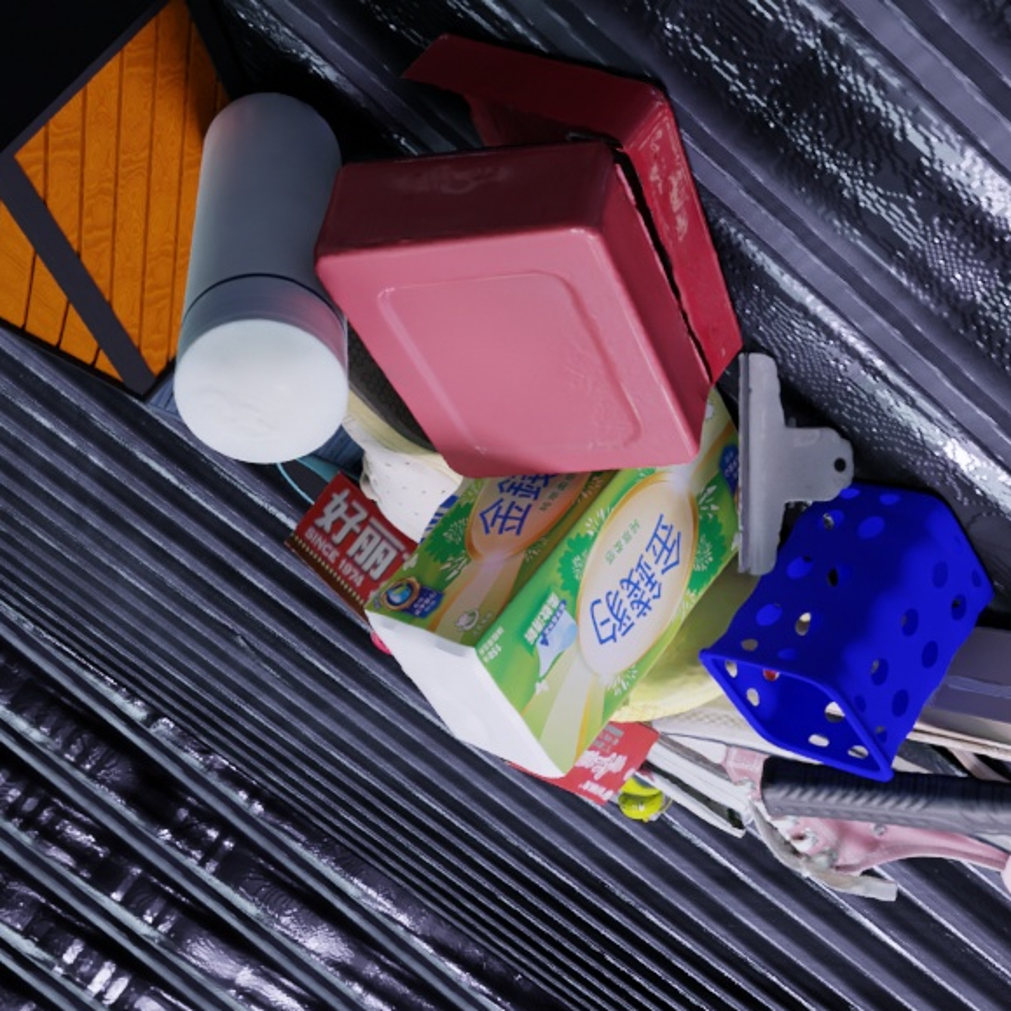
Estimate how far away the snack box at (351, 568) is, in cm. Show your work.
Edge pixels: (306, 511), (627, 778)
True size parallel to the image plane: about 25.1 cm
Size in the image = sqrt((627 - 306)^2 + (778 - 511)^2) = 418 px
Focal length: about 1600 px
Depth = focal length * true size / size in the image = 1600 * 25.1 / 418 = 96.1 cm
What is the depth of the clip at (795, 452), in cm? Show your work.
Edge pixels: (762, 352), (762, 575)
True size parallel to the image plane: about 10.4 cm
Size in the image = 575 - 352 = 223 px
Depth = focal length * true size / size in the image = 1600 * 10.4 / 223 = 74.6 cm
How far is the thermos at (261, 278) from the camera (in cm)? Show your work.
Edge pixels: (261, 94), (261, 464)
True size parallel to the image plane: about 16.1 cm
Size in the image = 464 - 94 = 370 px
Depth = focal length * true size / size in the image = 1600 * 16.1 / 370 = 69.6 cm
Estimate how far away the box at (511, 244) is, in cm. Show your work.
Edge pixels: (475, 39), (475, 477)
True size parallel to the image plane: about 18.4 cm
Size in the image = 477 - 39 = 438 px
Depth = focal length * true size / size in the image = 1600 * 18.4 / 438 = 67.2 cm
